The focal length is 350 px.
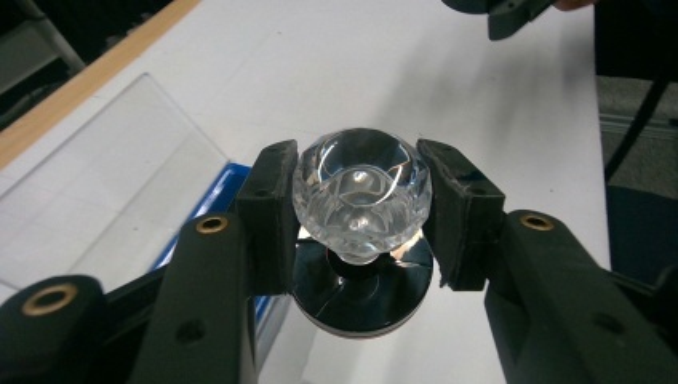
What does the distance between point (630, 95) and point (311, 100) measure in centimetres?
127.6

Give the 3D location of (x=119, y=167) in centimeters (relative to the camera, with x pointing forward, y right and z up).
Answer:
(21.4, -13.7, 1.6)

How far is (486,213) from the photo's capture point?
0.249ft

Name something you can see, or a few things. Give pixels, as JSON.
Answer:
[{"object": "stamp", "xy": [362, 192]}]

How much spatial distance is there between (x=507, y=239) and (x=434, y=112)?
9.59 inches

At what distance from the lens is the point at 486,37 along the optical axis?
36.1 centimetres

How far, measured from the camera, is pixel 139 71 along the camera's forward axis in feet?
1.327

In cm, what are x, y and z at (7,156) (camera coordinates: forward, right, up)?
(35.9, -34.6, 3.8)

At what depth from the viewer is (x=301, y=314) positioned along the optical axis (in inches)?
8.15

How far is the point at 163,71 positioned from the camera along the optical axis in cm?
40.0

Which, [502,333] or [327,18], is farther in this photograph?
[327,18]

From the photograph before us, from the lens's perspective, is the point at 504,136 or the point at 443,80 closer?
the point at 504,136

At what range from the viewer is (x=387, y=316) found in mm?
106

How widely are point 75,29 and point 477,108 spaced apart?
2.188m

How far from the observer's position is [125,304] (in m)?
0.068

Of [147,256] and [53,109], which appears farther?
[53,109]

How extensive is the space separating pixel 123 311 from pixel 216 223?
0.080ft

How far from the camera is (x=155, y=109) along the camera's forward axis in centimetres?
22.9
